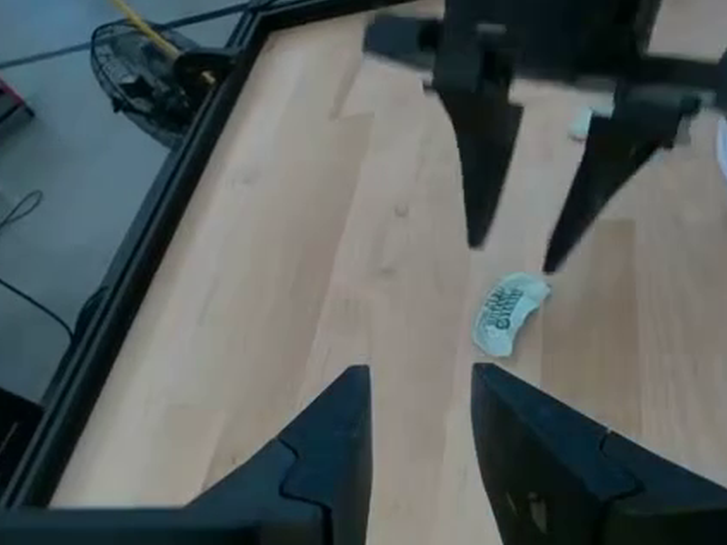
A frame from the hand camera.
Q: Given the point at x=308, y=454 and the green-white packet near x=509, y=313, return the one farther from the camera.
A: The green-white packet near x=509, y=313.
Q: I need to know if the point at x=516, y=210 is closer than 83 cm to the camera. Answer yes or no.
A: Yes.
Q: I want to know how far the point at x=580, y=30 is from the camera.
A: 20.1 cm.
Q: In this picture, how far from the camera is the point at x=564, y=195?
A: 35.0 cm.
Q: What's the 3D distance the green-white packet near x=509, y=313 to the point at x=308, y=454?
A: 26.3 cm.
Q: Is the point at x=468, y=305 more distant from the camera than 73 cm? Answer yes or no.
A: No.
